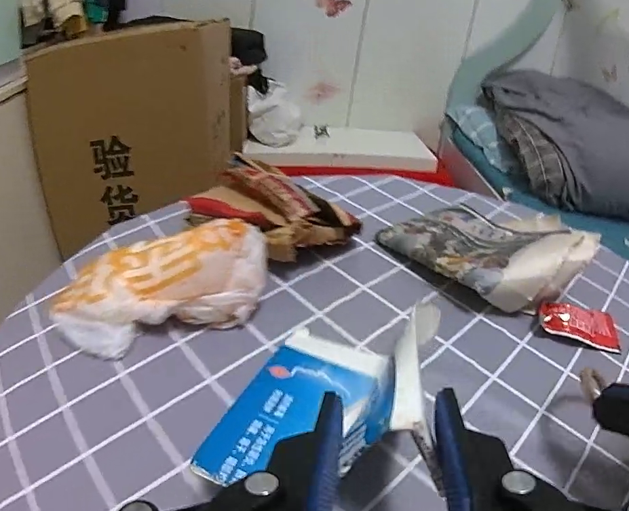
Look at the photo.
Operator: Locate the grey duvet with one point.
Robot: (606, 158)
Operator: How far apart are the grey checked table located at (110, 388) and the point at (33, 261) in real space, point to point?
Robot: 35.7 in
Operator: Between the point at (112, 58) and the point at (336, 141), how far is it?
Robot: 33.6 in
Operator: Is a cardboard box in the frame?
Robot: yes
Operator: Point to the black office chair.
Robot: not in the image
